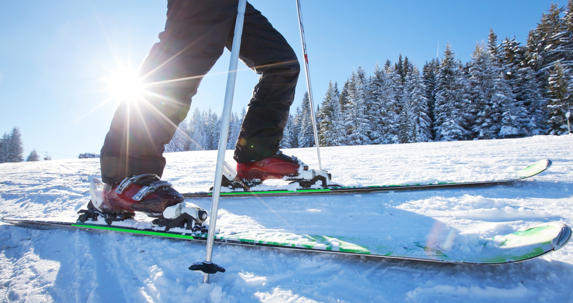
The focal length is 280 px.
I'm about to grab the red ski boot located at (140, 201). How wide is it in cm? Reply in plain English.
The real width of the red ski boot located at (140, 201) is roughly 13.5 centimeters.

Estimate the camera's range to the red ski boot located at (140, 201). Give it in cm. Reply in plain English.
The camera depth at the red ski boot located at (140, 201) is 84.6 centimeters.

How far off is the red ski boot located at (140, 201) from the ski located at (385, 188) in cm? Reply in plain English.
The actual distance between the ski located at (385, 188) and the red ski boot located at (140, 201) is close to 87.4 centimeters.

